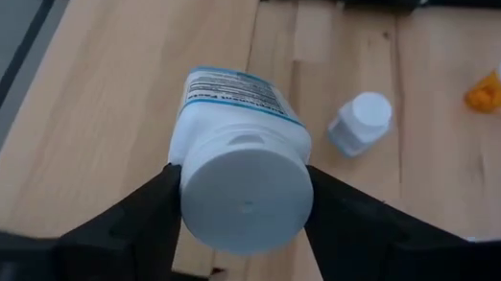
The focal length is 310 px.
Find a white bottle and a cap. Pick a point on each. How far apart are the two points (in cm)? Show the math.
White bottle: pixel (240, 145), depth ≈ 8.9 cm
Cap: pixel (247, 197), depth ≈ 9.0 cm
Offset across the image ≈ 1.5 cm
Depth offset = 9.0 − 8.9 = 0.1 cm
Total distance = √(offset across the image² + depth offset²) = √(1.5² + 0.1²) = 1.5 cm
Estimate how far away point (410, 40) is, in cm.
43.6
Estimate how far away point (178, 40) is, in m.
0.286
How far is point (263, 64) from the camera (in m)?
0.443
